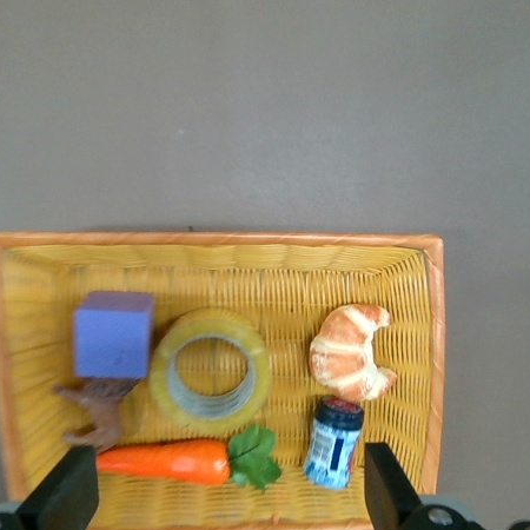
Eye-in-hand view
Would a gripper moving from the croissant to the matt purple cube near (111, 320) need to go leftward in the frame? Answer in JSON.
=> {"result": "yes"}
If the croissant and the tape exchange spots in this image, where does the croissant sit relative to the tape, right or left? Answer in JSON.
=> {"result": "left"}
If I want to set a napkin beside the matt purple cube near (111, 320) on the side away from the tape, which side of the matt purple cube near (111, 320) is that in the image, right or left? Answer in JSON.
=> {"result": "left"}
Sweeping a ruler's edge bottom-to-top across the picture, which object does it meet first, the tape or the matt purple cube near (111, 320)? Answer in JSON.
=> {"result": "the tape"}
